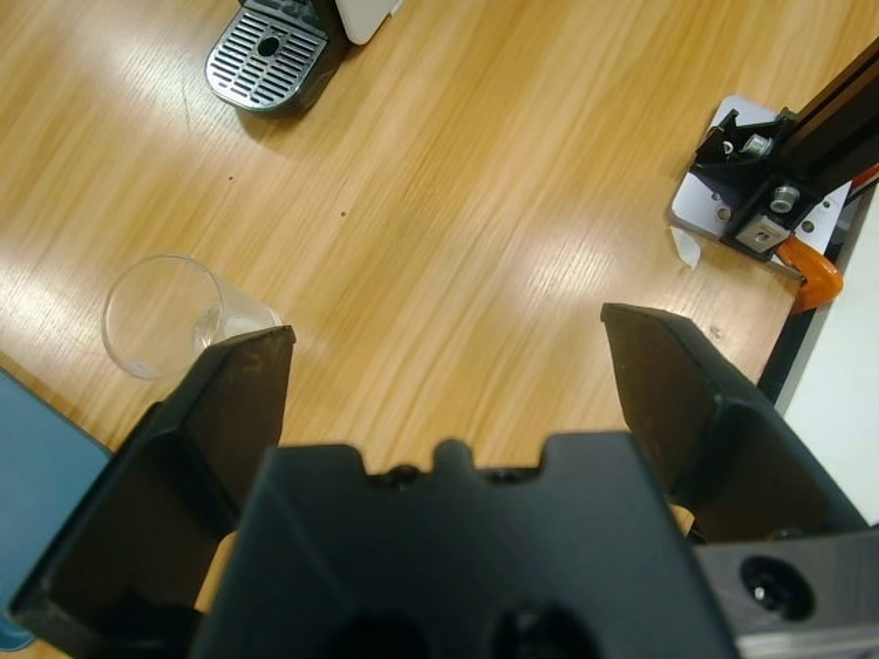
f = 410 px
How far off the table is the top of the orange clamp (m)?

0.026

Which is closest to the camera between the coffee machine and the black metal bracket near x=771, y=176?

black metal bracket

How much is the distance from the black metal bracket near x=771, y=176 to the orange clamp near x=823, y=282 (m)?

0.083

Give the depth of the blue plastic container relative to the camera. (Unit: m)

0.303

